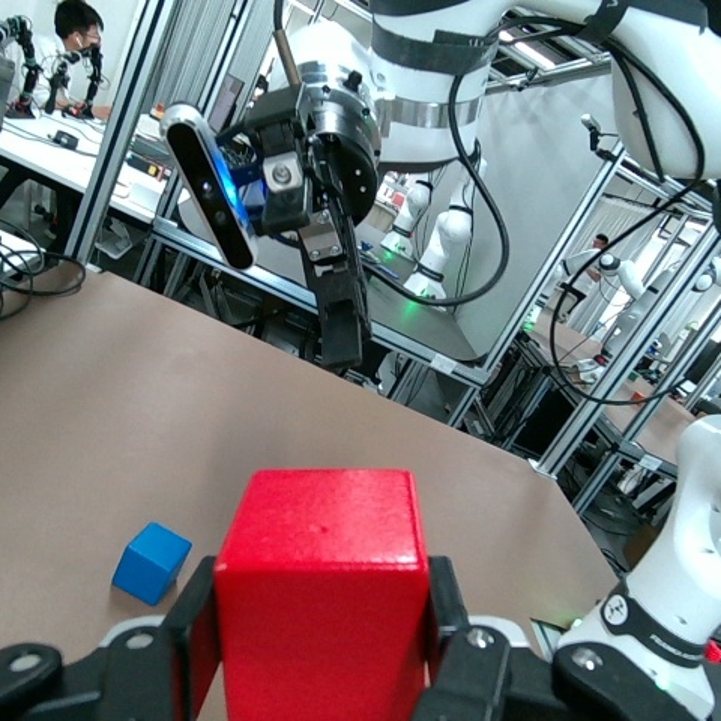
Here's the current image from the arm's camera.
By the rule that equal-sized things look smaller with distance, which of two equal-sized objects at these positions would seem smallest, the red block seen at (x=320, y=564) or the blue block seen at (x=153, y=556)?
the blue block
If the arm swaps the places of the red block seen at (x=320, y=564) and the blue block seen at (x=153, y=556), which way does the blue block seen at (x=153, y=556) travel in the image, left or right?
right
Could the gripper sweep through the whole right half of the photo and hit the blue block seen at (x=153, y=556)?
no
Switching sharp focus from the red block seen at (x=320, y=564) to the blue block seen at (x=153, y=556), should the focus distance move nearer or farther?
farther
